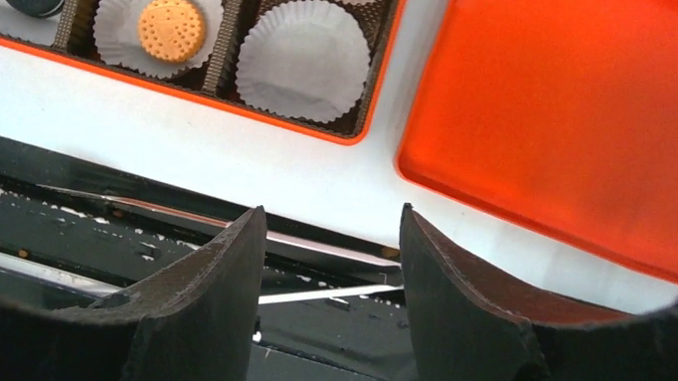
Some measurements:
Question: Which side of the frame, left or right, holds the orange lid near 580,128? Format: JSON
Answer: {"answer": "right"}

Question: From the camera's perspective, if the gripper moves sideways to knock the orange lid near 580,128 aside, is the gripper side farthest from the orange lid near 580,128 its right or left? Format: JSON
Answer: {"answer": "left"}

